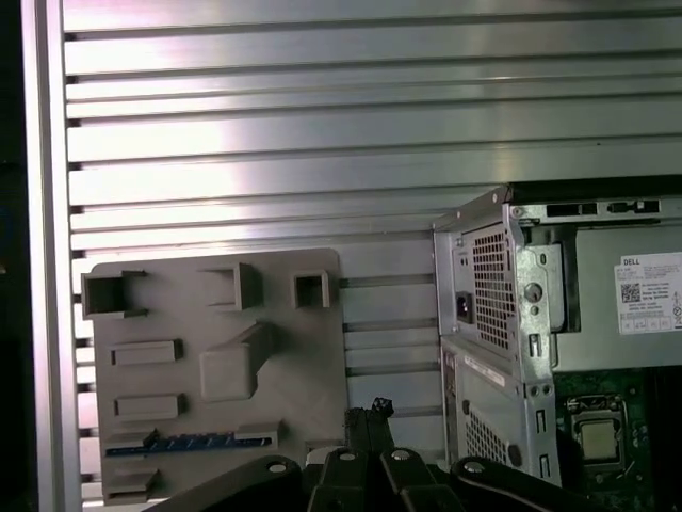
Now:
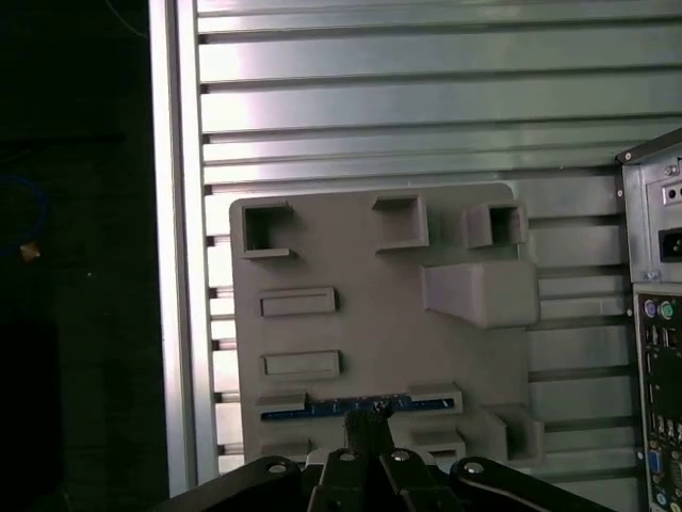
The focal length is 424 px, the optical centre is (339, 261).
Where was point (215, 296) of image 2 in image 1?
[82, 344]
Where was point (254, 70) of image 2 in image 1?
[115, 150]
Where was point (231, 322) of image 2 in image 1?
[93, 368]
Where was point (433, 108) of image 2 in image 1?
[269, 181]
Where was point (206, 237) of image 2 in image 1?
[73, 295]
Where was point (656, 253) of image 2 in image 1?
[455, 311]
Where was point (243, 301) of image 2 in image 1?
[100, 351]
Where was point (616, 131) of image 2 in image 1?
[433, 200]
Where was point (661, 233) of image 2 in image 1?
[456, 294]
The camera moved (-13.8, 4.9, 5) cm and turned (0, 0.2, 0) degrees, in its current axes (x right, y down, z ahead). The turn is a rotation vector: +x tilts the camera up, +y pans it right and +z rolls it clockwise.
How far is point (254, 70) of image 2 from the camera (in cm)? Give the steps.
Same point in image 1: (115, 150)
Lens distortion: small
Corrected for the turn = (115, 150) rotated by (0, -0.2, 0) degrees = (113, 150)
Shift in x = 113 − 254 = -141 px
Pixels from centre = 113 − 339 = -226 px
Depth = (focal length × move right − pixels from centre × move ahead) ÷ shift = (424 × (-13.8) − (-226) × 5) ÷ (-141) = (-5851.2 − (-1130)) ÷ (-141) = -4721.2 ÷ (-141) = 33.5 cm
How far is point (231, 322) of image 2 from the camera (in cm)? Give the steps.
Same point in image 1: (93, 368)
Lens distortion: small
Corrected for the turn = (93, 368) rotated by (0, -0.2, 0) degrees = (91, 368)
Shift in x = 91 − 231 = -140 px
Pixels from centre = 91 − 339 = -248 px
Depth = (focal length × move right − pixels from centre × move ahead) ÷ shift = (424 × (-13.8) − (-248) × 5) ÷ (-140) = (-5851.2 − (-1240)) ÷ (-140) = -4611.2 ÷ (-140) = 32.9 cm
